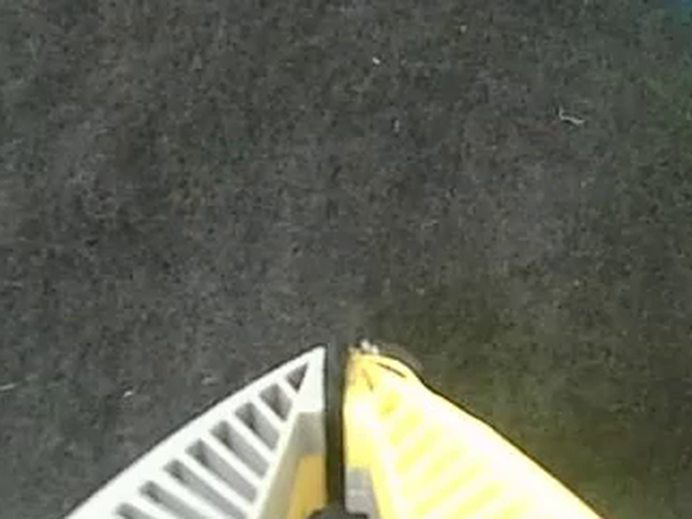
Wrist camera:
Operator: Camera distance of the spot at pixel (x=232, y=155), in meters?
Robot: Maybe 0.146 meters.
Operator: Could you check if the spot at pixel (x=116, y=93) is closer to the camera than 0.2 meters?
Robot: Yes.
